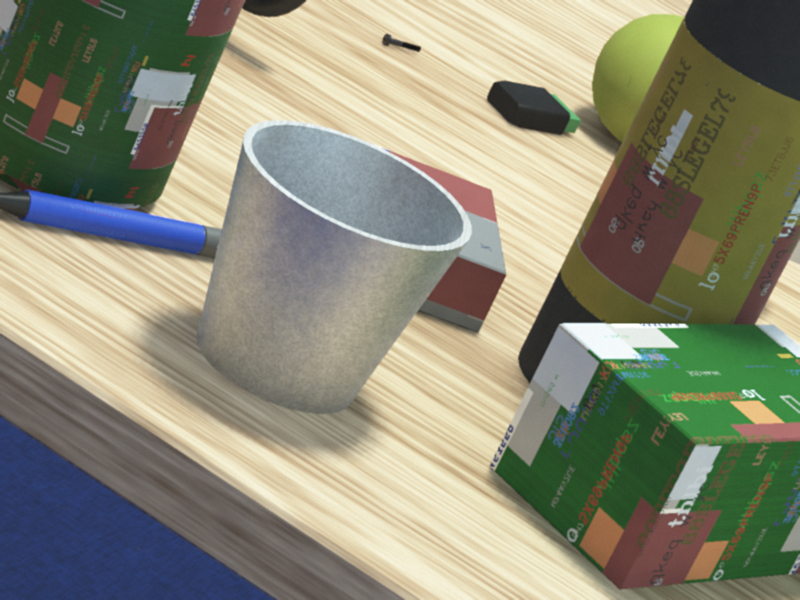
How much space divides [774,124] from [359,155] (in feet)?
0.49

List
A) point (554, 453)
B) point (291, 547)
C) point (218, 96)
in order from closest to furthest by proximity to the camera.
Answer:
point (291, 547) → point (554, 453) → point (218, 96)

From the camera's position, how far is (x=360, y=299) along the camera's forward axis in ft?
3.49

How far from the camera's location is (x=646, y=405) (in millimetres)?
1065

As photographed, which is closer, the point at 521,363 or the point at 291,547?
the point at 291,547

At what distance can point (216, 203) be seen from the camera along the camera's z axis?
1.22 metres

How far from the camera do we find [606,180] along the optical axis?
3.872 ft

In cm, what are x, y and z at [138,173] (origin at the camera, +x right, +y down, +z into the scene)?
(-9.7, -4.7, 116.1)

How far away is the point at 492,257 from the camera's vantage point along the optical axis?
47.81 inches

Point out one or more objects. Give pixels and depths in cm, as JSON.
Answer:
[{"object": "box", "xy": [664, 449], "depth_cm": 105.9}, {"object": "cup", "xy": [317, 273], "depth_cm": 105.9}]

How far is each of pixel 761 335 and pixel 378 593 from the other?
22.2 cm

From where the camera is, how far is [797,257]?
144.2cm

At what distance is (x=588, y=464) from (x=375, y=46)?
42.8 centimetres

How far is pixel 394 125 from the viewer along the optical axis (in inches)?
54.46

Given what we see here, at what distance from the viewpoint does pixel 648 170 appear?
1154 millimetres

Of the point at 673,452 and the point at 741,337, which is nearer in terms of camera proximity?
the point at 673,452

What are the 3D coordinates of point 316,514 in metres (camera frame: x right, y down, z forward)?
(-0.027, 0.071, 1.030)

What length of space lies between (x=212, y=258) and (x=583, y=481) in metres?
0.18
